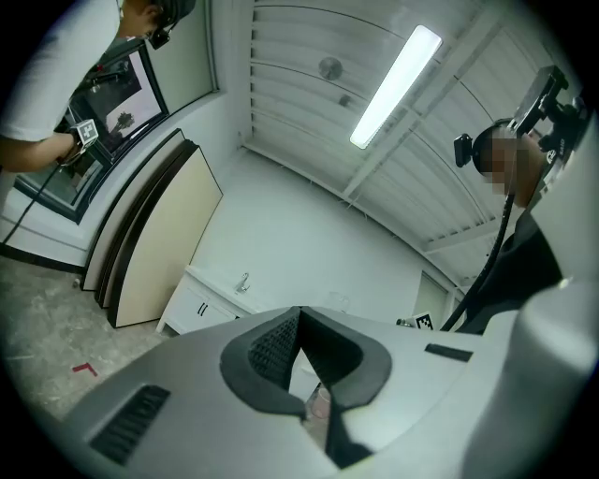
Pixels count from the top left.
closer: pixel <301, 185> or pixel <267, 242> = pixel <267, 242>
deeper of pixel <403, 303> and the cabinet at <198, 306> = pixel <403, 303>
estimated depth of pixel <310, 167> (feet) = 7.3
